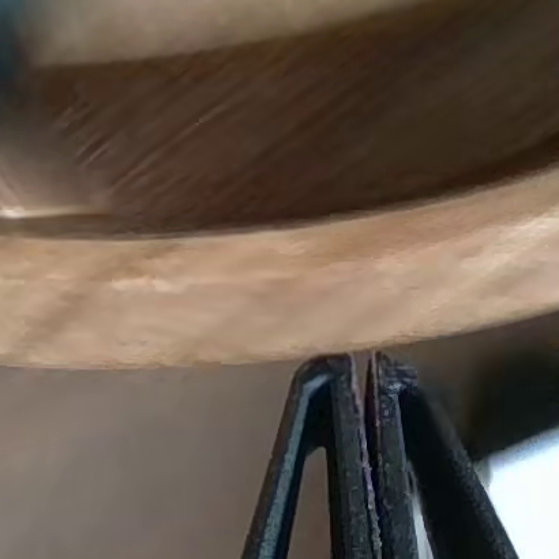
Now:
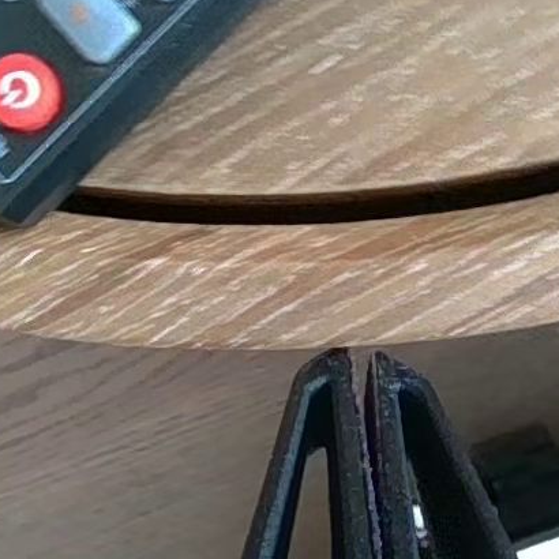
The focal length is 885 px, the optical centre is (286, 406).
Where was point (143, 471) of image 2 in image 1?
[144, 424]
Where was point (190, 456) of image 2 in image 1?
[189, 405]
